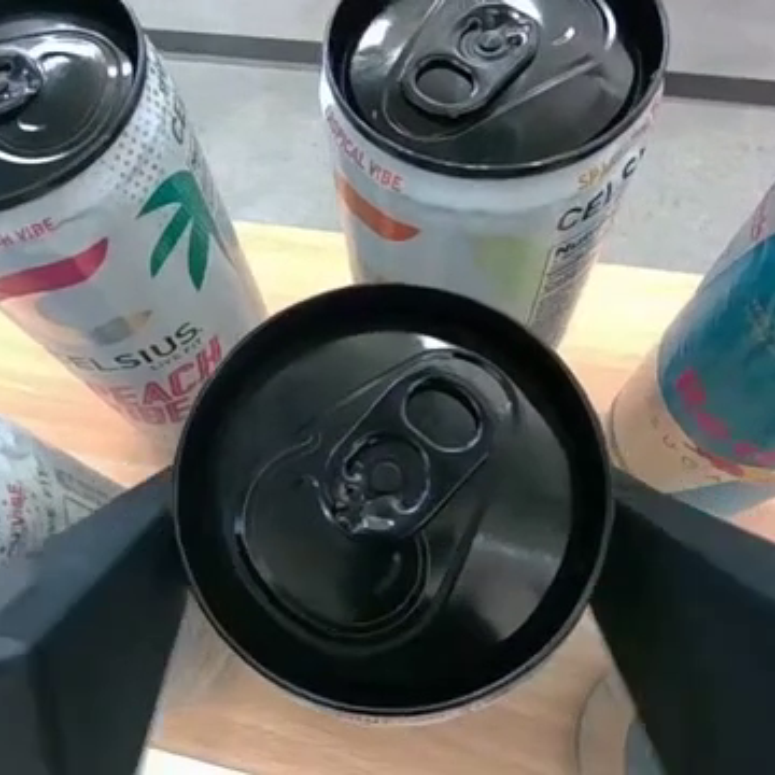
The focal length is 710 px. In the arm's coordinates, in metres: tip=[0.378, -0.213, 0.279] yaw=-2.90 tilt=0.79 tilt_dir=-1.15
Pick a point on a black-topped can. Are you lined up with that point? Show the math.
Black-topped can: pixel (390, 496)
Spot straight below the gripper: (400, 506)
Error right in the image ≈ 0.001 m
Error up in the image ≈ -0.004 m
Image right, in the arm's axes = (cos(yaw), sin(yaw)) = (cos(-2.90), sin(-2.90)) = (-0.971, -0.239)
Image up, in the arm's axes = (-sin(yaw), cos(yaw)) = (0.239, -0.971)
Move = error right × image right + error up × image up = 0.001 × (-0.971, -0.239) + (-0.004) × (0.239, -0.971) = (-0.002, 0.004) m
Target = tip + move = (0.378, -0.213) + (-0.002, 0.004) = (0.376, -0.209) m
Distance to move = √((-0.002)² + 0.004²) = 0.004 m
Lined up (within 0.02 m)? 0.004 < 0.02, so yes
